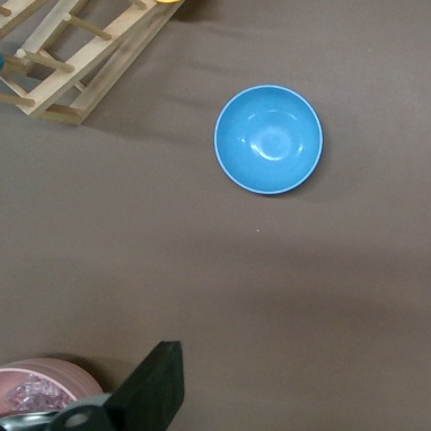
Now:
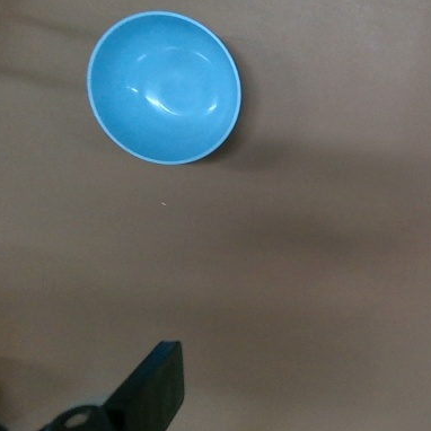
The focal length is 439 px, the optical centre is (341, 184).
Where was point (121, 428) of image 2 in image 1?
on the gripper
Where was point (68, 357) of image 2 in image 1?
hidden
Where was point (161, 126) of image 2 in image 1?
[261, 168]
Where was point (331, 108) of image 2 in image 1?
[386, 151]
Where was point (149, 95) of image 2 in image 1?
[253, 144]
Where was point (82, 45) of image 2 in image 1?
[206, 113]
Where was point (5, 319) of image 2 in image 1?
[132, 326]
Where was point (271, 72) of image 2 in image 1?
[341, 126]
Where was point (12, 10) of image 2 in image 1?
[161, 92]
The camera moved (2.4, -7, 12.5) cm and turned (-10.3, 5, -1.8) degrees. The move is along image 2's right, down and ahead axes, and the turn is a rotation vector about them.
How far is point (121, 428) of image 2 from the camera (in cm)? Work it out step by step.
Match in image 1: it moves with the camera, so can't triangulate
Depth by eye ≈ 11.1 cm
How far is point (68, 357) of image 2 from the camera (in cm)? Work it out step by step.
Match in image 1: hidden, so can't triangulate
Depth by eye ≈ 49.8 cm
